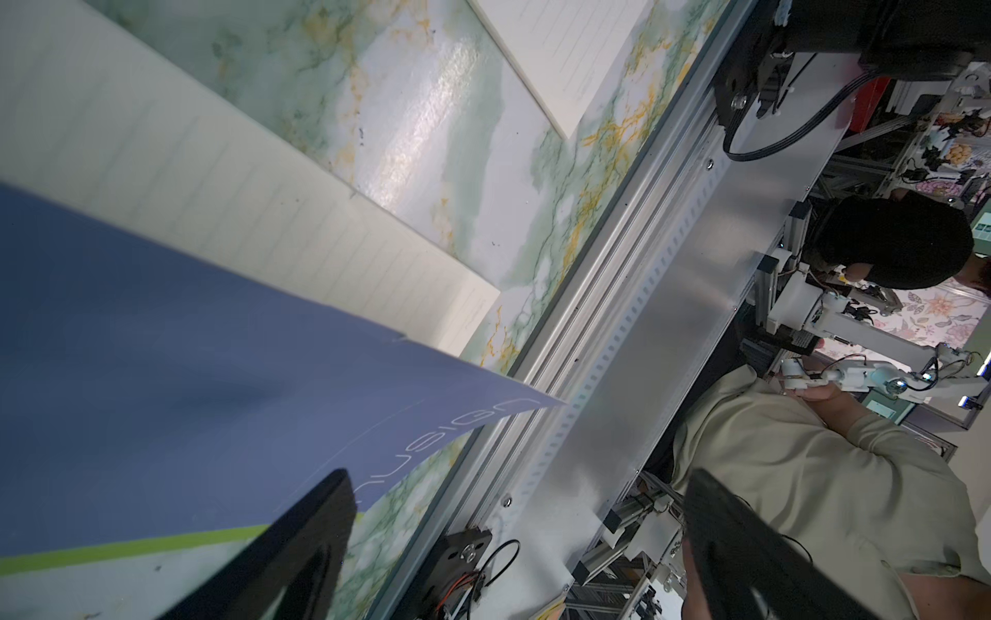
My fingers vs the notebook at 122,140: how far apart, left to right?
3.9 inches to the left.

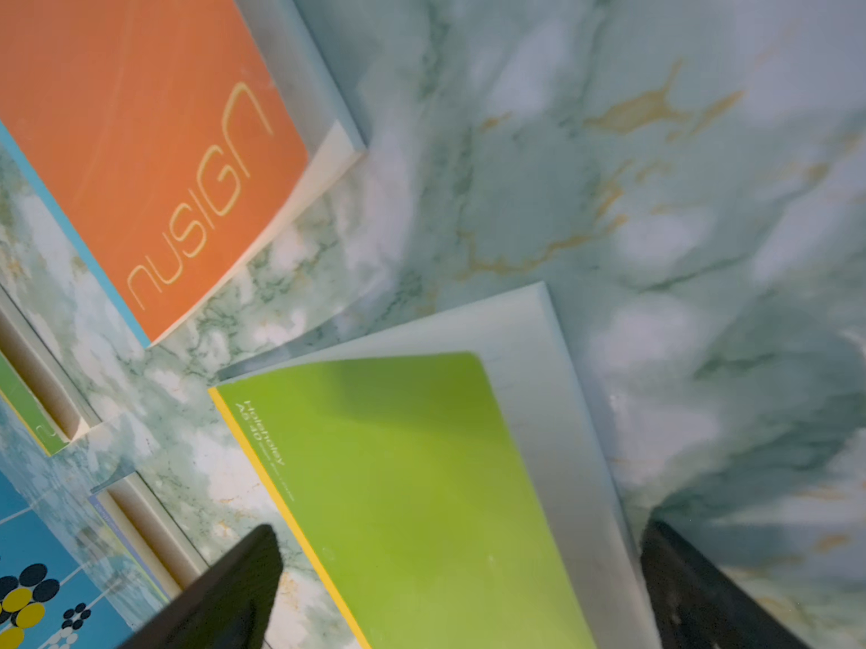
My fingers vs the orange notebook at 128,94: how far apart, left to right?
3.6 inches to the left.

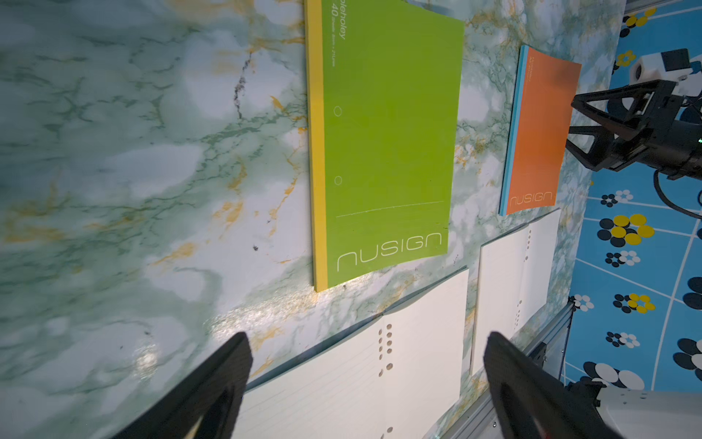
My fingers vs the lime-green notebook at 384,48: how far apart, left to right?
0.7 inches to the right.

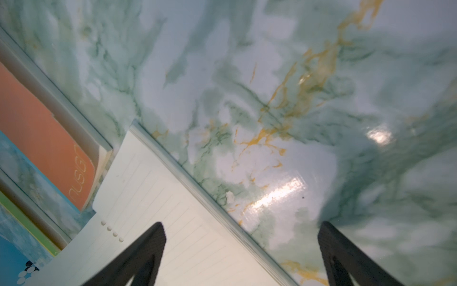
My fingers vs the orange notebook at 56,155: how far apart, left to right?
7.5 inches to the left.

